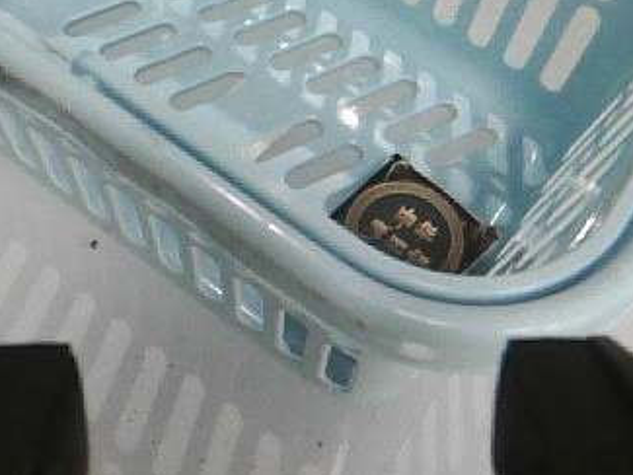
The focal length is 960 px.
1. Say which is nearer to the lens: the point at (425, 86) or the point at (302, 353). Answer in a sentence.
Of the point at (425, 86) and the point at (302, 353), the one in front from the camera's view is the point at (302, 353).
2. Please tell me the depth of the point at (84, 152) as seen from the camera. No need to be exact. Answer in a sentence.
The estimated depth of the point at (84, 152) from the camera is 24 cm.
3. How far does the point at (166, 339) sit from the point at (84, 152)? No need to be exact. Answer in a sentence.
A straight line from the point at (84, 152) to the point at (166, 339) would be 17 cm long.
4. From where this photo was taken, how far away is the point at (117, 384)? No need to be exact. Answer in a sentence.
From the lens, the point at (117, 384) is about 39 cm away.
